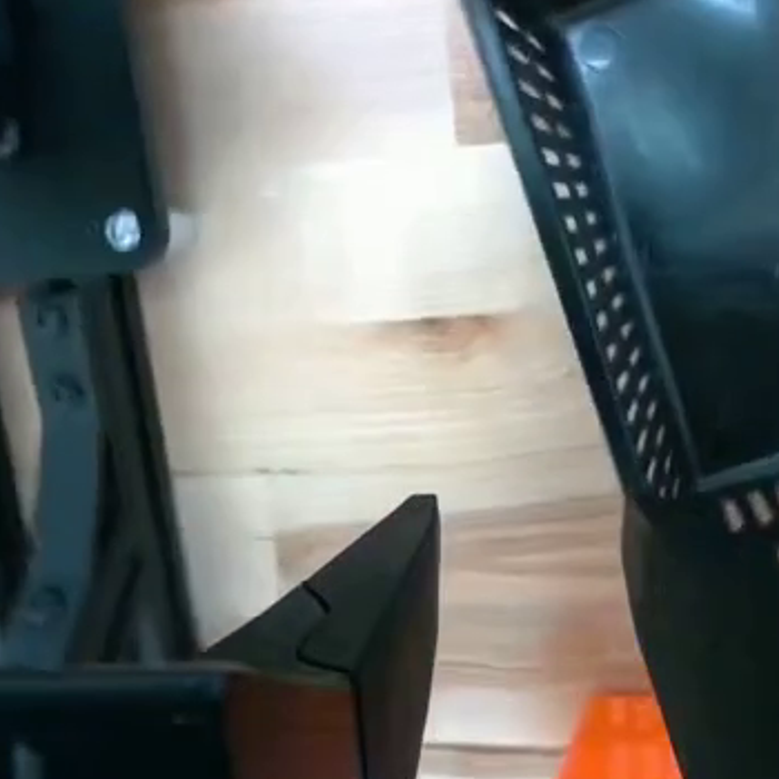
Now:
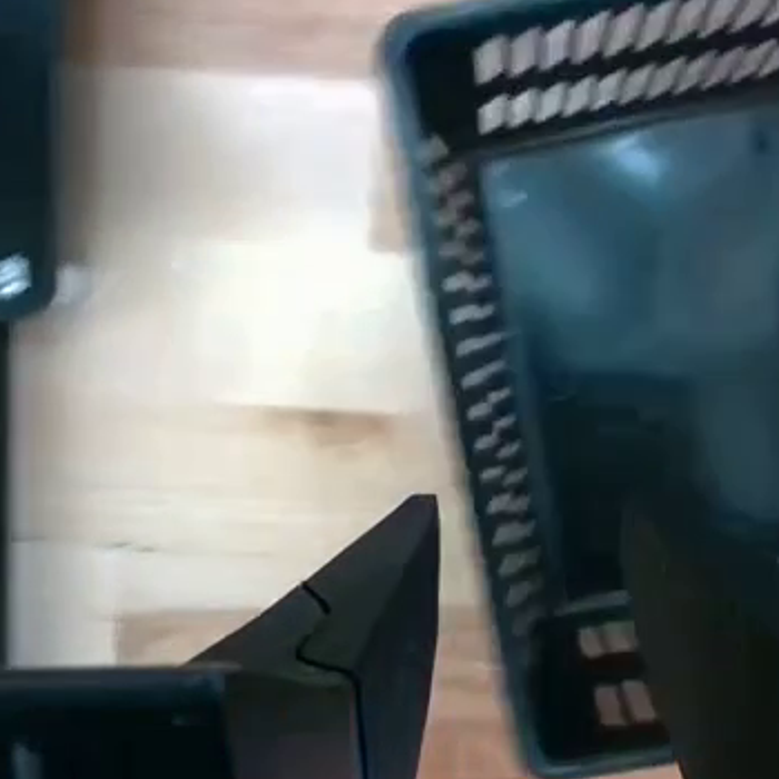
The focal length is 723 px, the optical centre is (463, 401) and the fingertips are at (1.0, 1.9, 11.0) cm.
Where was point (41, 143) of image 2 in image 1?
[129, 94]
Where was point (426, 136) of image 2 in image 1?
[491, 12]
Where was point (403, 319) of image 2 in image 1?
[499, 213]
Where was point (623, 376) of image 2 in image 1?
[740, 240]
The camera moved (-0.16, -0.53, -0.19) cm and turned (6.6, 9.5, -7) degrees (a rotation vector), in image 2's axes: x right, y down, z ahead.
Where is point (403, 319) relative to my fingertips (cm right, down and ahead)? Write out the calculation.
Same point in image 1: (499, 213)
Lens distortion: small
With the camera's turn undone = (499, 213) rotated by (-6.6, -9.5, 7) degrees = (397, 298)
Disparity in y = 298 - 319 = -21 px
Pixels from centre = 298 - 401 = -103 px
Depth = (focal length * move down - pixels from centre * move ahead) / disparity = (723 * (-0.53) - (-103) * (-0.19)) / (-21) = (-383.19 - 19.57) / (-21) = -402.76 / (-21) = 19.2 cm
Right of the camera = (x - centre x) * depth / focal length = (403 - 463) * 19.2 / 723 = -1.6 cm
Down from the camera = (y - centre y) * depth / focal length = (319 - 401) * 19.2 / 723 = -2.2 cm
From the fingertips = (right, down, depth) - fingertips = (-1.6, -2.2, 19.2) - (1.0, 1.9, 11.0) = (-2.6, -4.1, 8.2) cm
Would the fingertips close on that exact spot? no
